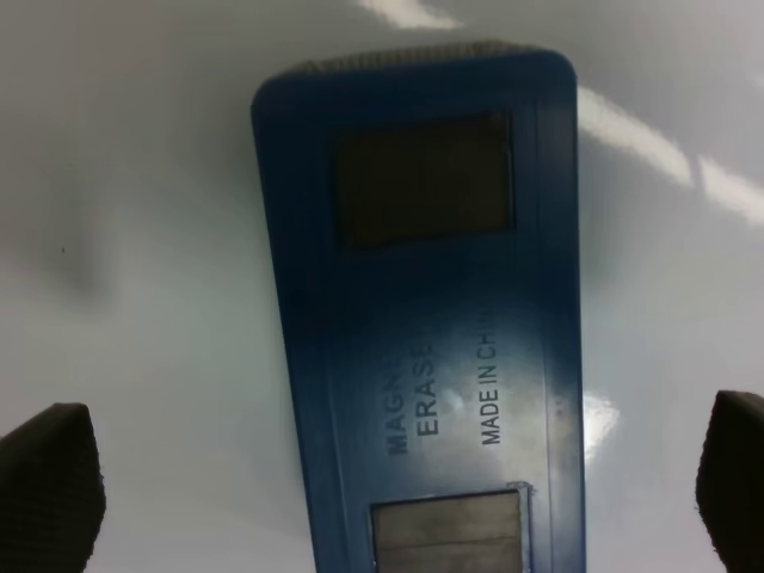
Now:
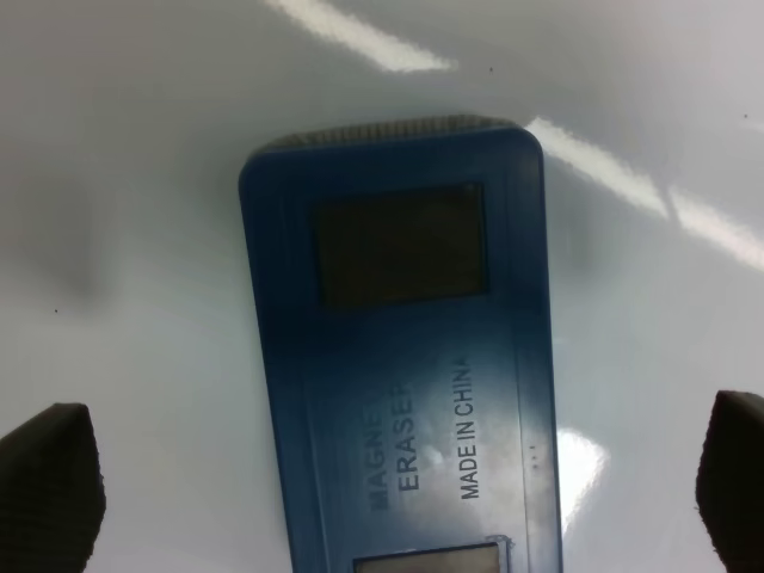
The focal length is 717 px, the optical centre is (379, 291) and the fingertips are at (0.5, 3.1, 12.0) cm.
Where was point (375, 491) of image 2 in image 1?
[393, 435]
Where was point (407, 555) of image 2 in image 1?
[425, 501]
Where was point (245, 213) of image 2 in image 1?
[258, 146]
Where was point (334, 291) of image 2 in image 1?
[353, 230]
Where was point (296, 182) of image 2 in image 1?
[312, 108]
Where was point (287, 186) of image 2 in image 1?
[302, 113]
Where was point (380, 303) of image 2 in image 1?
[400, 242]
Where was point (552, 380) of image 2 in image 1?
[578, 324]
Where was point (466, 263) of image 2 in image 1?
[491, 198]
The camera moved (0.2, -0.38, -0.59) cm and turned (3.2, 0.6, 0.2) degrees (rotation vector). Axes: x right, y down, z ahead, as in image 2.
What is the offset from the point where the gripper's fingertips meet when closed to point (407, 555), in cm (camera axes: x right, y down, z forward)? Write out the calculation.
Same point in image 1: (425, 501)
Lens distortion: small
Without the rotation = (425, 501) rotated by (-3.2, -0.6, -0.2) degrees = (419, 545)
Shift in x = 419 - 407 = 12 px
Pixels from centre = 419 - 379 = 40 px
Depth = (focal length * move right - pixels from centre * move ahead) / shift = (717 * 0.2 - 40 * (-0.59)) / 12 = (143.4 - (-23.6)) / 12 = 167 / 12 = 13.9 cm
Right of the camera = (x - centre x) * depth / focal length = (407 - 379) * 13.9 / 717 = 0.5 cm
Down from the camera = (y - centre y) * depth / focal length = (555 - 291) * 13.9 / 717 = 5.1 cm
From the fingertips = (right, down, depth) - fingertips = (0.5, 5.1, 13.9) - (0.5, 3.1, 12.0) = (0.0, 2.0, 1.9) cm
Between the fingers? no
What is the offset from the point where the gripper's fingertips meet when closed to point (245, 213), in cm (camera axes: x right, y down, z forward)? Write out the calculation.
Same point in image 1: (258, 146)
Lens distortion: small
Without the rotation = (258, 146) rotated by (-3.2, -0.6, -0.2) degrees = (251, 187)
Shift in y = 187 - 213 = -26 px
Pixels from centre = 187 - 291 = -104 px
Depth = (focal length * move down - pixels from centre * move ahead) / shift = (717 * (-0.38) - (-104) * (-0.59)) / (-26) = (-272.46 - 61.36) / (-26) = -333.82 / (-26) = 12.8 cm
Right of the camera = (x - centre x) * depth / focal length = (245 - 379) * 12.8 / 717 = -2.4 cm
Down from the camera = (y - centre y) * depth / focal length = (213 - 291) * 12.8 / 717 = -1.4 cm
From the fingertips = (right, down, depth) - fingertips = (-2.4, -1.4, 12.8) - (0.5, 3.1, 12.0) = (-2.9, -4.5, 0.8) cm
Between the fingers? no
